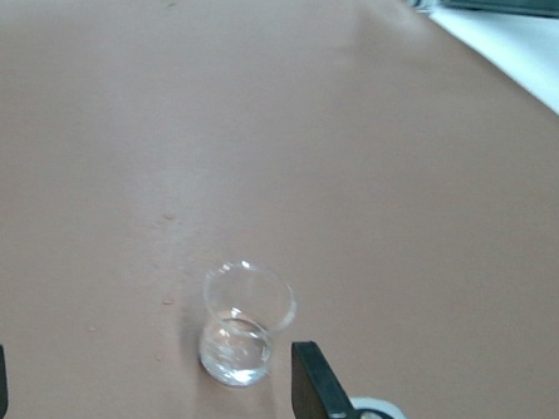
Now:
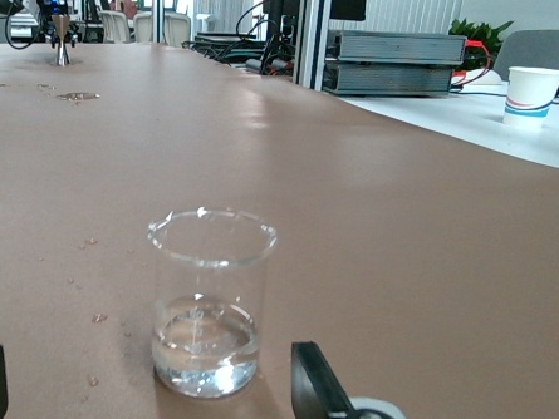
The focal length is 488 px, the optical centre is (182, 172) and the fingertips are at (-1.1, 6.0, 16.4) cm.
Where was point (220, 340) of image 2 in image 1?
[245, 347]
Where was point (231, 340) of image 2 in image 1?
[252, 348]
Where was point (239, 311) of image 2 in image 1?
[261, 330]
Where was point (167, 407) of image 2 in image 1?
[204, 386]
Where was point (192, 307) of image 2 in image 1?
[230, 320]
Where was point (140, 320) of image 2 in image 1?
[197, 309]
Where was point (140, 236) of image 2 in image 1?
[209, 215]
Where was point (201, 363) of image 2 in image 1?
[228, 362]
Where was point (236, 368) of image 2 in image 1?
[251, 371]
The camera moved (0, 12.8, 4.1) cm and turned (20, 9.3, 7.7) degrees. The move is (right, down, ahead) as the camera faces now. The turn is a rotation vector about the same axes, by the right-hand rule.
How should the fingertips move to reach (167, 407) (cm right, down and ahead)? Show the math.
In image 1: (204, 386)
Lens distortion: small
Without the rotation = (204, 386) rotated by (-20, -9.3, -7.7) degrees = (169, 637)
Disparity in y = 637 - 407 = 230 px
Pixels from centre = 637 - 172 = 465 px
Depth = (focal length * move down - pixels from centre * move ahead) / disparity = (488 * 12.8 - 465 * 4.1) / 230 = (6246.4 - 1906.5) / 230 = 4339.9 / 230 = 18.9 cm
Right of the camera = (x - centre x) * depth / focal length = (167 - 182) * 18.9 / 488 = -0.6 cm
Down from the camera = (y - centre y) * depth / focal length = (407 - 172) * 18.9 / 488 = 9.1 cm
From the fingertips = (right, down, depth) - fingertips = (-0.6, 9.1, 18.9) - (-1.1, 6.0, 16.4) = (0.5, 3.1, 2.5) cm
Between the fingers? no
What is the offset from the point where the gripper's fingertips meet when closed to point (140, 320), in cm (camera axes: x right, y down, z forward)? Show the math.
In image 1: (197, 309)
Lens distortion: small
Without the rotation = (197, 309) rotated by (-20, -9.3, -7.7) degrees = (147, 525)
Disparity in y = 525 - 320 = 205 px
Pixels from centre = 525 - 172 = 353 px
Depth = (focal length * move down - pixels from centre * move ahead) / disparity = (488 * 12.8 - 353 * 4.1) / 205 = (6246.4 - 1447.3) / 205 = 4799.1 / 205 = 23.4 cm
Right of the camera = (x - centre x) * depth / focal length = (140 - 182) * 23.4 / 488 = -2.0 cm
Down from the camera = (y - centre y) * depth / focal length = (320 - 172) * 23.4 / 488 = 7.1 cm
From the fingertips = (right, down, depth) - fingertips = (-2.0, 7.1, 23.4) - (-1.1, 6.0, 16.4) = (-0.9, 1.1, 7.0) cm
Between the fingers? no
